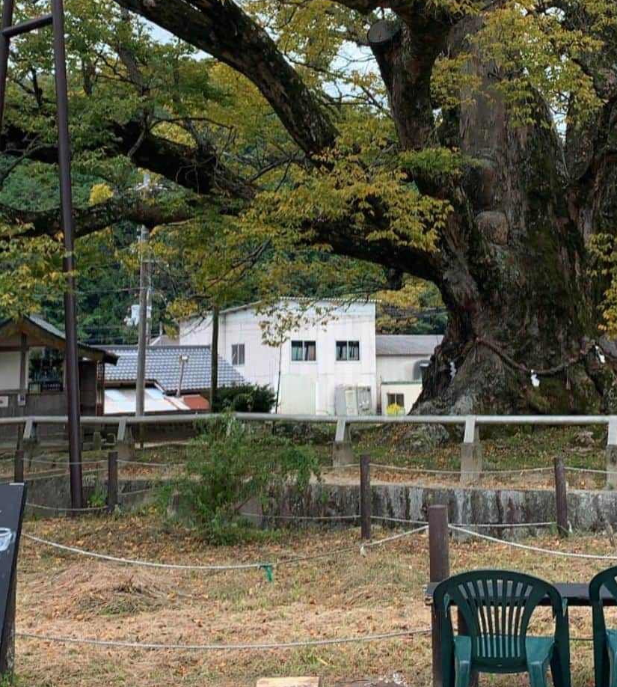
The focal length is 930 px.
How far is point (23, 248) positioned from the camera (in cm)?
1297

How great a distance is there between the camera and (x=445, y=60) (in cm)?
1582

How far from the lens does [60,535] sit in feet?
43.2

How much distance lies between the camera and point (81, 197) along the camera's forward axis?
33469 mm

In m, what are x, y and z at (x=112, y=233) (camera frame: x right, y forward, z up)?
(-4.26, 20.17, 2.38)

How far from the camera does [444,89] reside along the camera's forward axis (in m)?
16.5

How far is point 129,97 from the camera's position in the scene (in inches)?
631

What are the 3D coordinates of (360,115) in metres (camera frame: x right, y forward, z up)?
(1.07, 18.93, 4.63)

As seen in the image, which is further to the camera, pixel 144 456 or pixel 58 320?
pixel 58 320

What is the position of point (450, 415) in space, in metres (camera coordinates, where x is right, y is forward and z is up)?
(2.43, 15.79, -1.23)

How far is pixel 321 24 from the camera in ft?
57.0

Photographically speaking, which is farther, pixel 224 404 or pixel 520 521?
pixel 224 404

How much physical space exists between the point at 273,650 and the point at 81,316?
154 ft

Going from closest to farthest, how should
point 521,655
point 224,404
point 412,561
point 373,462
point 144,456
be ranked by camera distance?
1. point 521,655
2. point 412,561
3. point 373,462
4. point 144,456
5. point 224,404

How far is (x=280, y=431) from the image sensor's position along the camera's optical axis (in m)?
17.1

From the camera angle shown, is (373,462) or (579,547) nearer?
(579,547)

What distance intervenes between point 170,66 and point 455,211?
5633 millimetres

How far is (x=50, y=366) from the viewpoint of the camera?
85.2ft

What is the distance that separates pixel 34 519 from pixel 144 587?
6.09 meters

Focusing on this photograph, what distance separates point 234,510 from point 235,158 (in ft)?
30.5

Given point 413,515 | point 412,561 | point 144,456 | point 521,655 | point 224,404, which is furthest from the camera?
point 224,404

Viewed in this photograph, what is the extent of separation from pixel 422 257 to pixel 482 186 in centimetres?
186

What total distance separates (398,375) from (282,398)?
23.0ft
